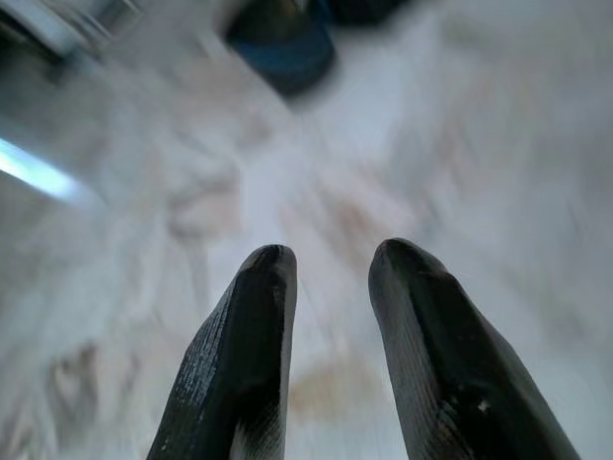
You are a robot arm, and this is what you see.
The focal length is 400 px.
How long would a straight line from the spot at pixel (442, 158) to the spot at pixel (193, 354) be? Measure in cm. Around 90.3cm.
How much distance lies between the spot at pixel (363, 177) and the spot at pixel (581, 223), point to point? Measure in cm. Around 46.4cm.
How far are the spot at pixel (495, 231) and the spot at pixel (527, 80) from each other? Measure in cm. Around 34.9cm.
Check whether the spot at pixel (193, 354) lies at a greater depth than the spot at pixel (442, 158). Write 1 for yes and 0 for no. 0
